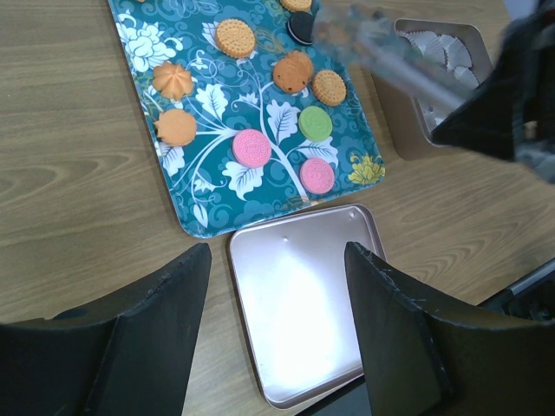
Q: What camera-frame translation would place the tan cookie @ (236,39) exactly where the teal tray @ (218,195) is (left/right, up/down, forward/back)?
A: left: 13 mm, down: 184 mm, back: 37 mm
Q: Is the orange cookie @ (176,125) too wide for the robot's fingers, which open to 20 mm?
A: yes
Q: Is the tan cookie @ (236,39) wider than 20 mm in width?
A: yes
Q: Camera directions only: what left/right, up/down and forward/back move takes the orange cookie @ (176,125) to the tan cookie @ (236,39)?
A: right: 53 mm, up: 114 mm, forward: 53 mm
